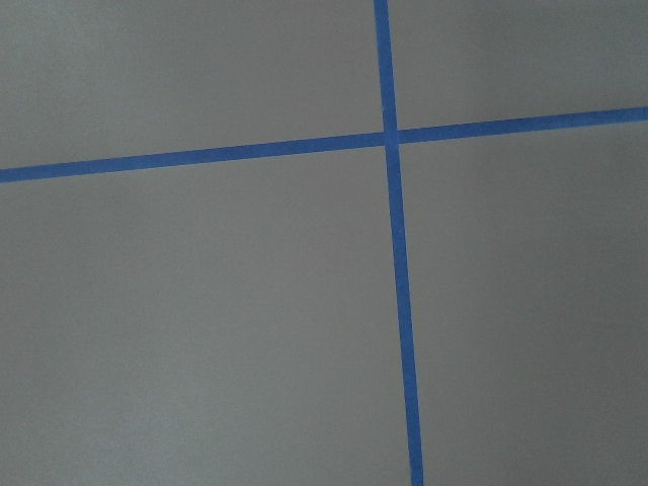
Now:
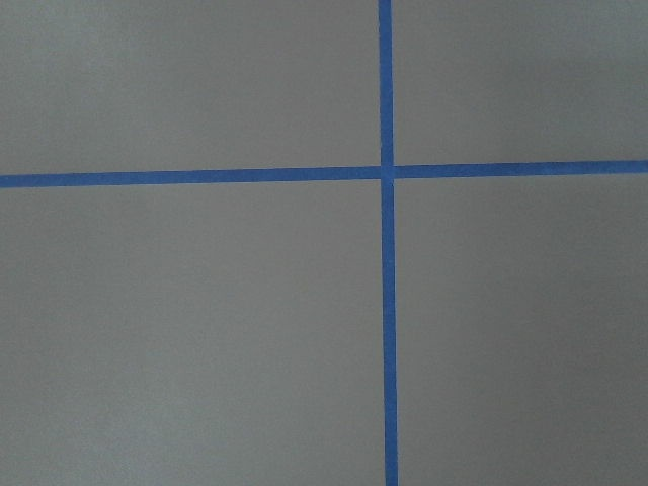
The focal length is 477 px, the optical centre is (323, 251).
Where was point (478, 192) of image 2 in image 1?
[486, 152]
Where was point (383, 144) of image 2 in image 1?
[384, 108]
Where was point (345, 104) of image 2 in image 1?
[342, 69]
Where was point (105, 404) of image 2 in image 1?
[117, 399]
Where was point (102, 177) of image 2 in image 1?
[94, 165]
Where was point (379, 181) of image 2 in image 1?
[383, 148]
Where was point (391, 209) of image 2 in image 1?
[397, 176]
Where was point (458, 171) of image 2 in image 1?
[464, 131]
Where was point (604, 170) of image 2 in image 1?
[616, 119]
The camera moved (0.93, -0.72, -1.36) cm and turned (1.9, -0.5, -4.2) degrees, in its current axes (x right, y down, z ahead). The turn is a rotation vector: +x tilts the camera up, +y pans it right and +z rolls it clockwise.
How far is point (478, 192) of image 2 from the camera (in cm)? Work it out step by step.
Same point in image 1: (486, 152)
Lens distortion: small
Corrected for the turn = (486, 152) rotated by (-1.9, 0.5, 4.2) degrees = (496, 180)
Parallax in x = 496 - 478 = 18 px
Pixels from centre = 496 - 323 = 173 px
Depth = (focal length * move right - pixels from centre * move ahead) / parallax = (477 * 0.93 - 173 * (-1.36)) / 18 = (443.61 - (-235.28)) / 18 = 678.89 / 18 = 37.7 cm
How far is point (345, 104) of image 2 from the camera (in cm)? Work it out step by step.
Same point in image 1: (342, 69)
Lens distortion: small
Corrected for the turn = (342, 69) rotated by (-1.9, 0.5, 4.2) degrees = (358, 89)
Parallax in y = 89 - 104 = -15 px
Pixels from centre = 89 - 251 = -162 px
Depth = (focal length * move down - pixels from centre * move ahead) / parallax = (477 * (-0.72) - (-162) * (-1.36)) / (-15) = (-343.44 - 220.32) / (-15) = -563.76 / (-15) = 37.6 cm
